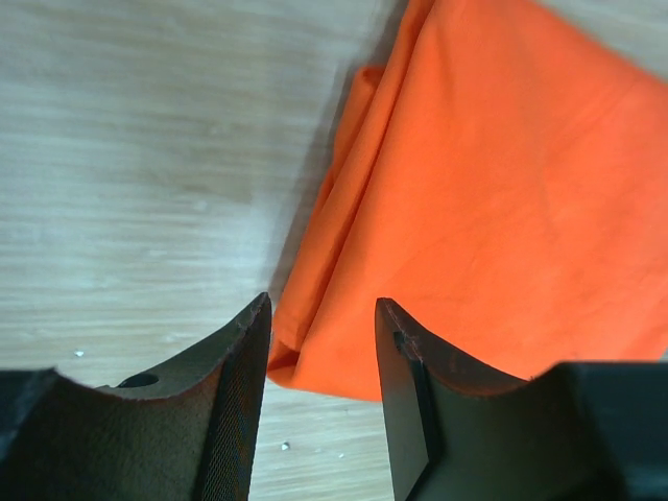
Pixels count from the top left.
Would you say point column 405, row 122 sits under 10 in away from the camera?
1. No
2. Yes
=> 2.
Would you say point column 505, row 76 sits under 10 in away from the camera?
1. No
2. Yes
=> 2.
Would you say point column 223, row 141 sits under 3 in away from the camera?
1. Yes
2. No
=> 2.
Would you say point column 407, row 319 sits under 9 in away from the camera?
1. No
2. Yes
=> 2.
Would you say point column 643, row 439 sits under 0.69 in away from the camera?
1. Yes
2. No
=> 2.
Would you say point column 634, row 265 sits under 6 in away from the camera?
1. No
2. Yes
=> 1.
